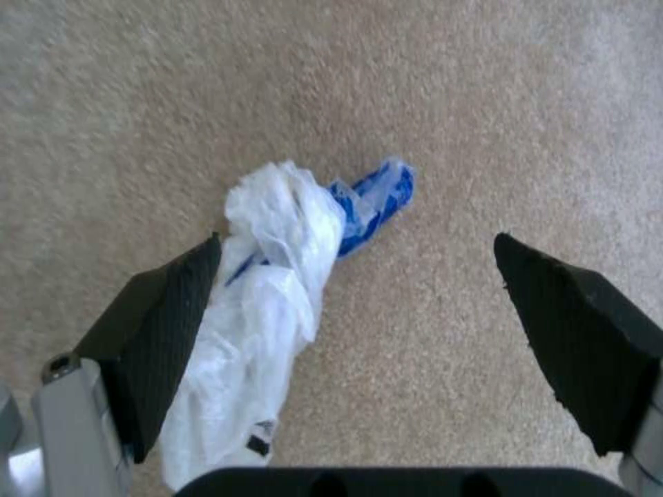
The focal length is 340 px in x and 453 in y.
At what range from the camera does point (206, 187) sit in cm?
19.8

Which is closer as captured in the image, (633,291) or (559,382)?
(559,382)

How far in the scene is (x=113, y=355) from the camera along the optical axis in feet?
0.225

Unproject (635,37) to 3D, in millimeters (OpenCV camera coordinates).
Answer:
(386, -197, 424)

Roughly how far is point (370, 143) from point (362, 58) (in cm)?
4.8

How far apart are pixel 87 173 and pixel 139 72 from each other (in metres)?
0.051

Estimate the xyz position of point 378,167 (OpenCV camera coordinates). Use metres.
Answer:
(0.034, -0.042, 0.244)

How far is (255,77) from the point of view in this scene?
0.212 m

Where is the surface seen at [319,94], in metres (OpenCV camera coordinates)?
(-0.009, -0.077, 0.228)

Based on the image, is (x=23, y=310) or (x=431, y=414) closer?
(x=23, y=310)

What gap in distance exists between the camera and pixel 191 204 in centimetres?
19.5

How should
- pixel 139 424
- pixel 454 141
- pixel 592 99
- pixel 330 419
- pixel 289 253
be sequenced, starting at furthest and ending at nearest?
pixel 592 99 → pixel 454 141 → pixel 330 419 → pixel 289 253 → pixel 139 424

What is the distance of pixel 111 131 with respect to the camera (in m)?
0.182

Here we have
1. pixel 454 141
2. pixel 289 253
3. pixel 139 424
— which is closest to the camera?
pixel 139 424

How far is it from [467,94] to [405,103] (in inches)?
2.71

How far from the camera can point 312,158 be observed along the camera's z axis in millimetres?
223

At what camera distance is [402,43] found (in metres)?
0.261

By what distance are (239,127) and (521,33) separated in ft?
0.950

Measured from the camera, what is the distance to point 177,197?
19.2 centimetres

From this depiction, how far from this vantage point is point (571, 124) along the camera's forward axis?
355mm

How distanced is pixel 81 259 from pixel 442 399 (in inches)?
9.77

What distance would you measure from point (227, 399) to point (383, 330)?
130 millimetres

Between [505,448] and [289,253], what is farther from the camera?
[505,448]
